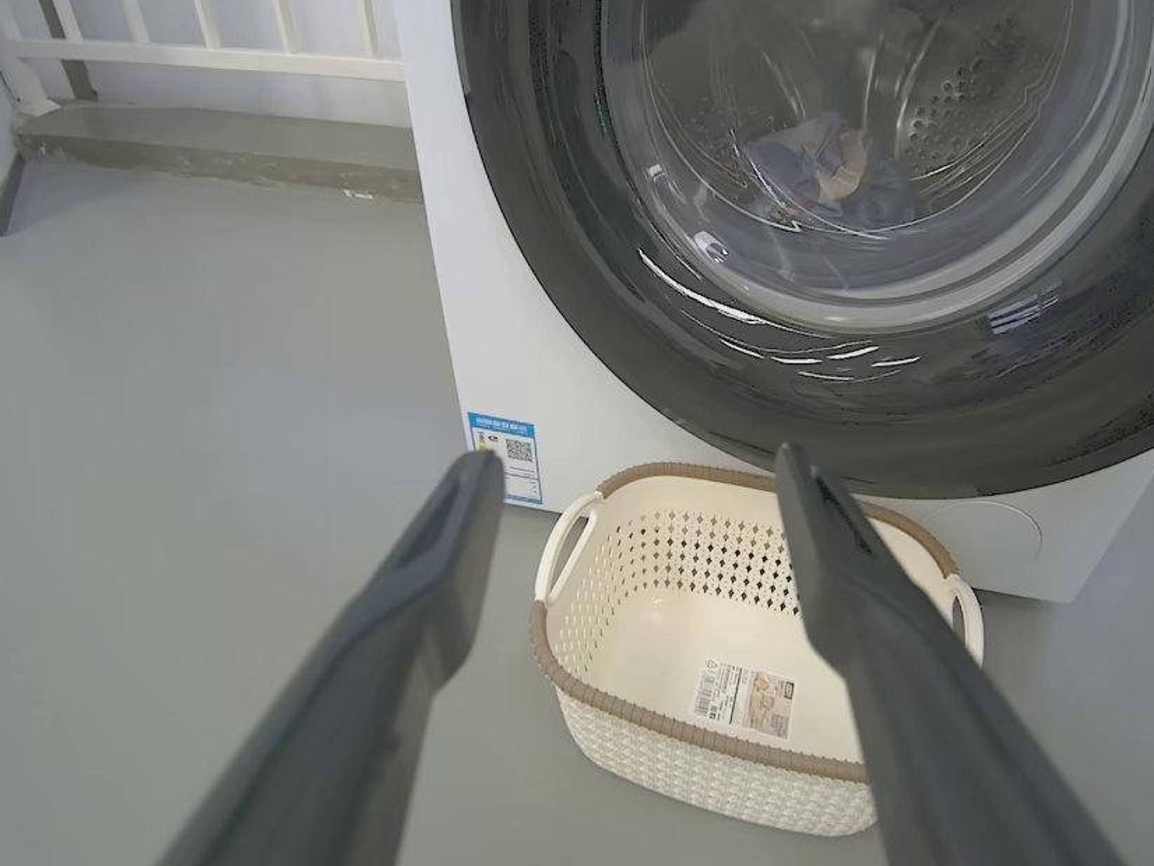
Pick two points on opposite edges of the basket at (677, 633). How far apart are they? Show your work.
True size ≈ 24.4 cm
Endpoints: (620, 474), (743, 819)
Apparent size = √((743 - 620)² + (819 - 474)²) = 366 px
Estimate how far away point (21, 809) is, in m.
0.442
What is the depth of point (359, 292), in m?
1.042
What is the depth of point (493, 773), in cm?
47.7
